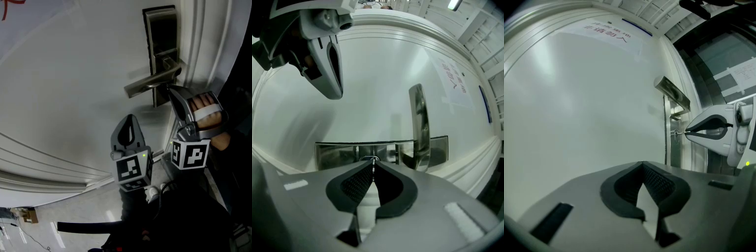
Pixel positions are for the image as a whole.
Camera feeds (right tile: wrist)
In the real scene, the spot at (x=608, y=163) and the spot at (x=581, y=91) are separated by 12 cm, point to point.
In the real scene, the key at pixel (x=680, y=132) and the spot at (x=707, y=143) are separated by 10 cm, point to point.
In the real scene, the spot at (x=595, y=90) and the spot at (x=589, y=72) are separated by 5 cm, point to point.
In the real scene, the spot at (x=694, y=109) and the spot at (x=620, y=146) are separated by 29 cm, point to point.
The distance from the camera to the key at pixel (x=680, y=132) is 19 cm.
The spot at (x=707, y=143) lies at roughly 10 cm from the camera.
